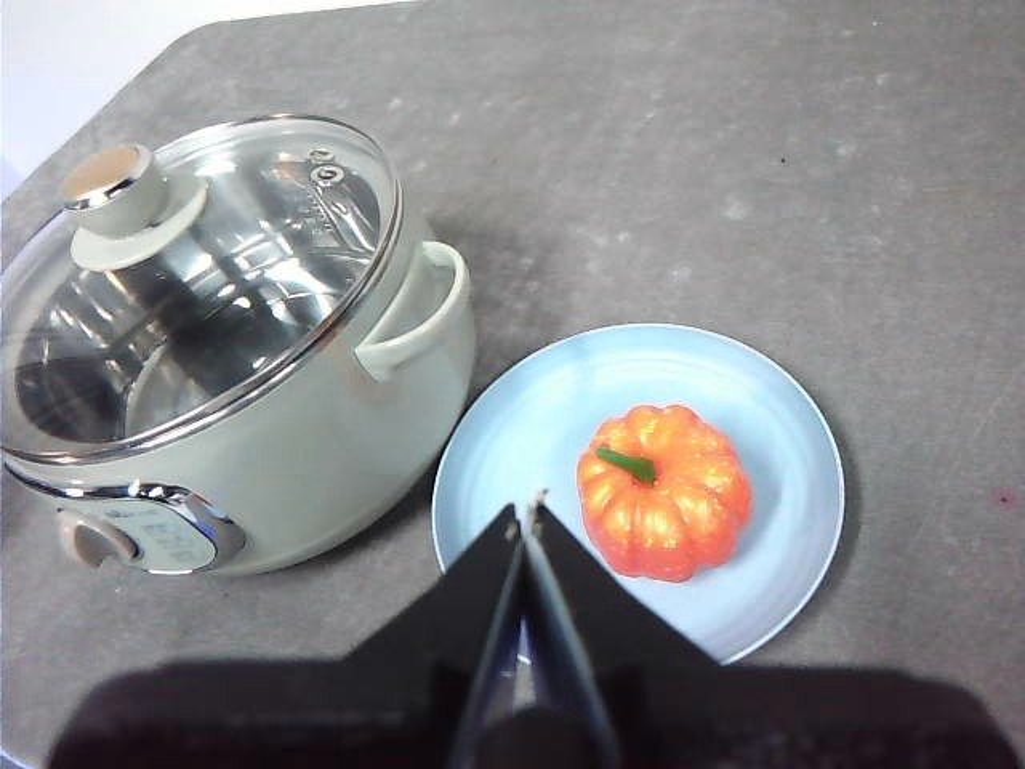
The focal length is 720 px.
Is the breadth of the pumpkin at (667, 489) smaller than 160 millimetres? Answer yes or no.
yes
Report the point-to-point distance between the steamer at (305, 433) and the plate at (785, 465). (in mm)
231
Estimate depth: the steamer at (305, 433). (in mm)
322
